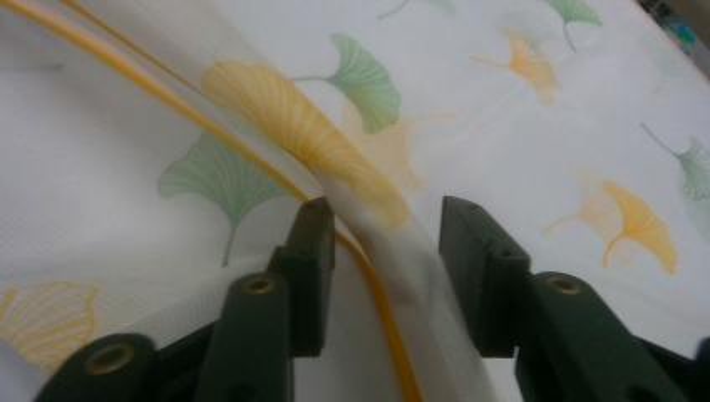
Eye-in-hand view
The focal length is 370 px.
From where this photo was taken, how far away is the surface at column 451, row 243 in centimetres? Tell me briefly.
About 9.8 cm from the camera.

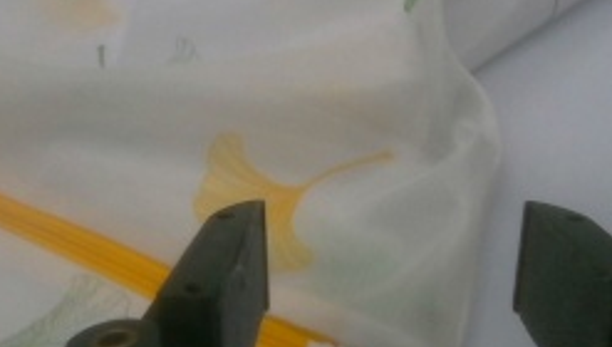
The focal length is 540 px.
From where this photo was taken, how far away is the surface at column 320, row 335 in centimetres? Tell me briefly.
About 14.0 cm from the camera.

